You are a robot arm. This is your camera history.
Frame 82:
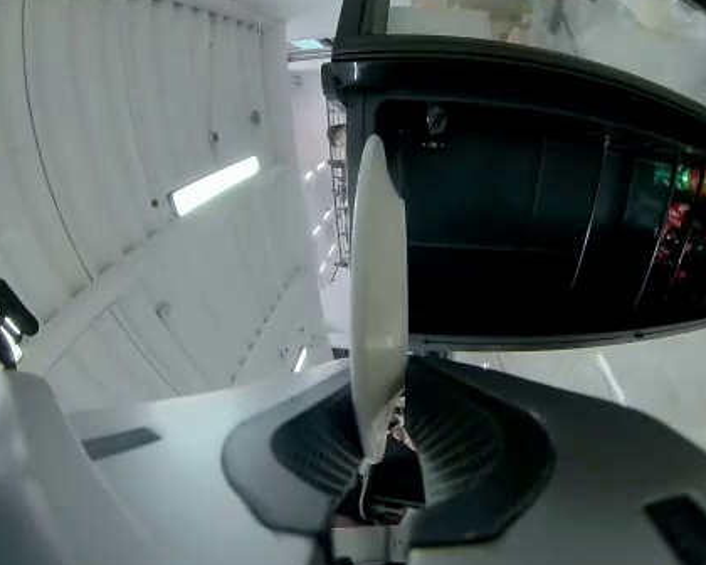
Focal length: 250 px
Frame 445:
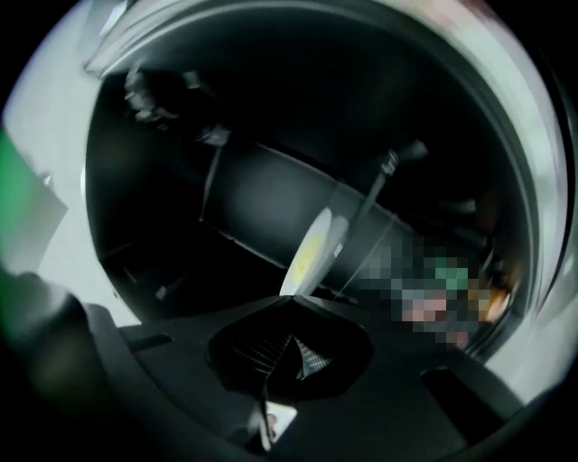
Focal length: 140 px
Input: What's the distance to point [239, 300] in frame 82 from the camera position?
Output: 2.87m
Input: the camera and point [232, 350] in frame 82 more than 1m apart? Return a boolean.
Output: True
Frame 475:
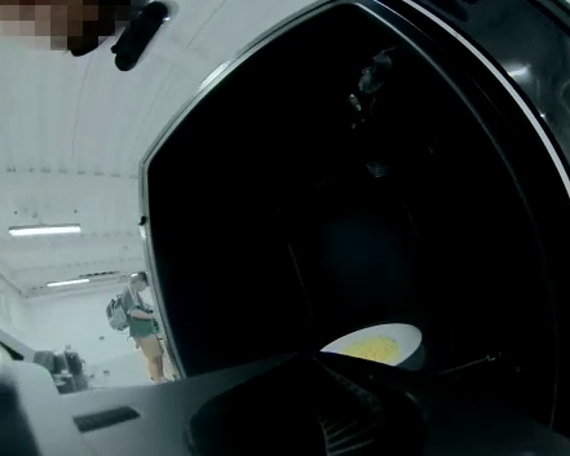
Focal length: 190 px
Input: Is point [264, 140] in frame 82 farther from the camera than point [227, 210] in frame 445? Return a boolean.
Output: True
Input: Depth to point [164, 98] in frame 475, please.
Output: 1.68m
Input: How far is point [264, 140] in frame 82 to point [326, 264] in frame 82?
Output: 2.54m
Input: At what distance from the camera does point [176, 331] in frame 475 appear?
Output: 0.19m
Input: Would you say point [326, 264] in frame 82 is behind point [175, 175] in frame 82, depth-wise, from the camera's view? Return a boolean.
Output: True
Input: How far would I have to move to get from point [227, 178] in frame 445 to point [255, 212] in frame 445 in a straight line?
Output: 0.12m
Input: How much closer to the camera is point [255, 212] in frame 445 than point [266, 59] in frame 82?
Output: 2.09m
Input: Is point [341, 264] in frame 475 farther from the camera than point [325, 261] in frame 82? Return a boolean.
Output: False
